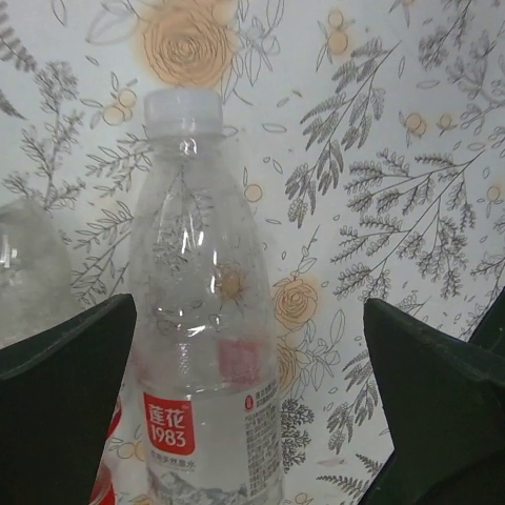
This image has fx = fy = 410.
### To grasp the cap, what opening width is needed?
21 millimeters

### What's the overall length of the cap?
36 millimeters

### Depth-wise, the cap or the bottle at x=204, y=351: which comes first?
the bottle

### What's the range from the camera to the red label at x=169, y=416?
164 millimeters

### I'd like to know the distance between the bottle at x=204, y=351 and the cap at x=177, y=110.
114 millimeters

